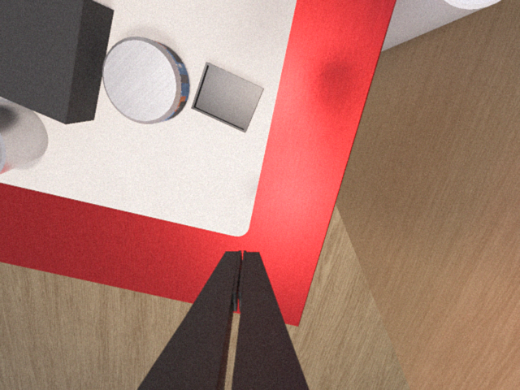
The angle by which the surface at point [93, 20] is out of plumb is 0°.
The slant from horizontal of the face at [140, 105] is 0°.
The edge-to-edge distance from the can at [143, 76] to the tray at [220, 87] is 8 millimeters.
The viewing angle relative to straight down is 21°.
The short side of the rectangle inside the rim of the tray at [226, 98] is 47 millimeters.
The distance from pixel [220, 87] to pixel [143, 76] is 80 millimeters.
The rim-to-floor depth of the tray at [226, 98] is 8 millimeters.
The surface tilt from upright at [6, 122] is 6°.
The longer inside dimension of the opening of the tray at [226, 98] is 62 millimeters.
